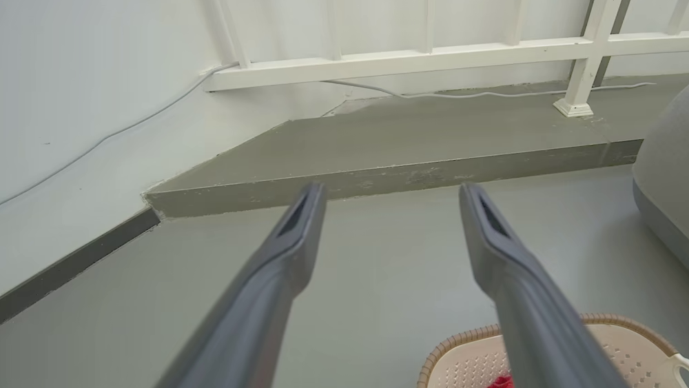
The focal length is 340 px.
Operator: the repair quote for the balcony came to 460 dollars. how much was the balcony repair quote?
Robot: 460 dollars
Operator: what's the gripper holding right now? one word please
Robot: nothing
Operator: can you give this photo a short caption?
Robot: gripper above a grey floor near a basket
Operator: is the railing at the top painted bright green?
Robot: no, it's white
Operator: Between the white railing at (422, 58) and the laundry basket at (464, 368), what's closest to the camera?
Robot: the laundry basket
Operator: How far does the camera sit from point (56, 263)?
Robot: 24.7 in
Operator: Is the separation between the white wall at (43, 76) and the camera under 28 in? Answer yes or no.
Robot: yes
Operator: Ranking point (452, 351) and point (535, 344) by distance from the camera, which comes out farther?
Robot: point (452, 351)
